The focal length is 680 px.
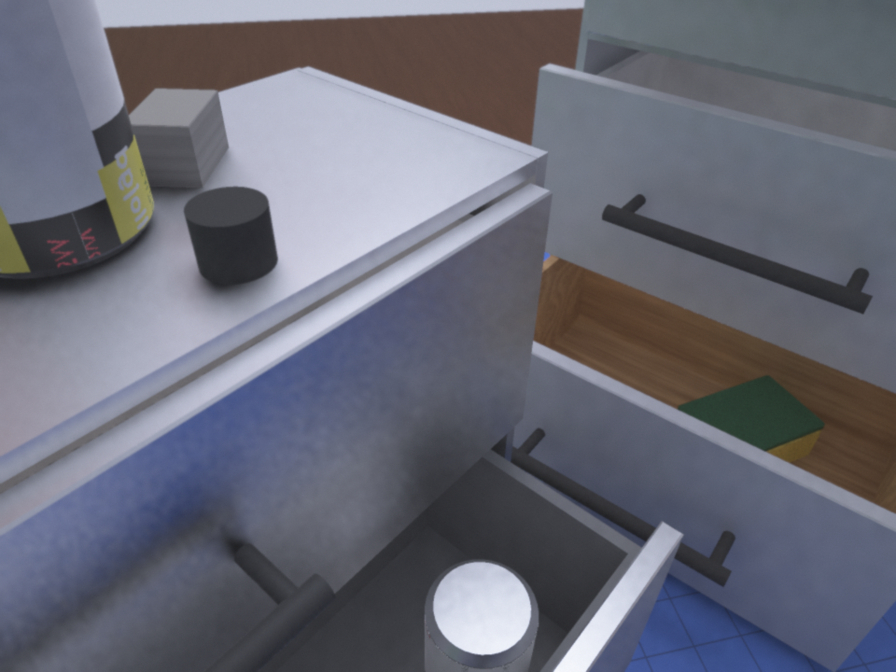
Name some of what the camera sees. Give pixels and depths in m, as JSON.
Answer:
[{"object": "cylinder", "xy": [231, 234], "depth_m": 0.204}]

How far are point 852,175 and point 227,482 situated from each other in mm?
353

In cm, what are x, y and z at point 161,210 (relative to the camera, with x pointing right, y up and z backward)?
(-10.6, 4.7, -25.1)

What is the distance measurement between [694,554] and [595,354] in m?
0.274

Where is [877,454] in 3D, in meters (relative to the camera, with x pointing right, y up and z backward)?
(0.359, -0.099, -0.565)

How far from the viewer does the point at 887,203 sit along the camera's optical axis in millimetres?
363

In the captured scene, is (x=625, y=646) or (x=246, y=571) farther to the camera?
(x=625, y=646)

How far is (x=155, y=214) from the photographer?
0.248m

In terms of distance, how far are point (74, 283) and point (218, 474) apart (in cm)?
7.7

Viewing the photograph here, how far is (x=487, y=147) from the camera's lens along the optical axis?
0.980 ft

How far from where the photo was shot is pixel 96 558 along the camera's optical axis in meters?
0.181

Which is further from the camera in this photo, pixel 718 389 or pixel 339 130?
pixel 718 389

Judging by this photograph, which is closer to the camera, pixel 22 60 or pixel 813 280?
pixel 22 60

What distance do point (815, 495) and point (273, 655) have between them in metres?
0.301

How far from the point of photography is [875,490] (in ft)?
1.758

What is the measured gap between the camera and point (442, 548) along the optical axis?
0.487 metres

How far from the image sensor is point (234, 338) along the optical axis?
0.201 m

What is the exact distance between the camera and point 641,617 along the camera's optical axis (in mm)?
357
